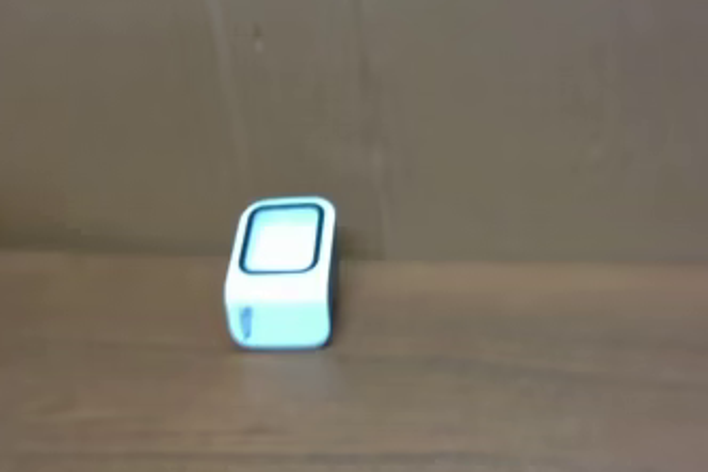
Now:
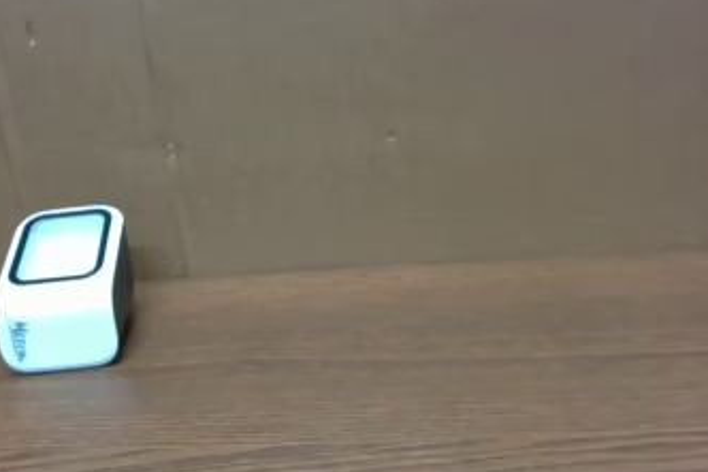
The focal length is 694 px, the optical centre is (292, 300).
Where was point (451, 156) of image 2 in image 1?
[657, 166]
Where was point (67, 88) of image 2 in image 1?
[287, 88]
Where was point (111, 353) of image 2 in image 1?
[324, 339]
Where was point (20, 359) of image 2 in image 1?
[246, 338]
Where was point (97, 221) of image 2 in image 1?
[312, 215]
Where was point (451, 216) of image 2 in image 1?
[649, 222]
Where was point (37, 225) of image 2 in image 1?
[260, 214]
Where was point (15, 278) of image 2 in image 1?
[244, 267]
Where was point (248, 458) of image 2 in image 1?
[447, 459]
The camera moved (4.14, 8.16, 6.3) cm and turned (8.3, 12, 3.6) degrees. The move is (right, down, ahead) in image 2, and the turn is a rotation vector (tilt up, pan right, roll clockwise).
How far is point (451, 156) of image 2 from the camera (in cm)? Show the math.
Match in image 1: (657, 166)
Lens distortion: small
Corrected for the turn = (657, 166) rotated by (-8.3, -12, -3.6) degrees = (478, 259)
Parallax in y = 259 - 156 = 103 px
Pixels from centre = 259 - 300 = -41 px
Depth = (focal length * move down - pixels from centre * move ahead) / parallax = (694 * 8.16 - (-41) * 6.3) / 103 = (5663.04 - (-258.3)) / 103 = 5921.34 / 103 = 57.5 cm
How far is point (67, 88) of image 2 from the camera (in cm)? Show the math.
Match in image 1: (287, 88)
Lens distortion: small
Corrected for the turn = (287, 88) rotated by (-8.3, -12, -3.6) degrees = (131, 196)
Parallax in y = 196 - 88 = 108 px
Pixels from centre = 196 - 300 = -104 px
Depth = (focal length * move down - pixels from centre * move ahead) / parallax = (694 * 8.16 - (-104) * 6.3) / 108 = (5663.04 - (-655.2)) / 108 = 6318.24 / 108 = 58.5 cm
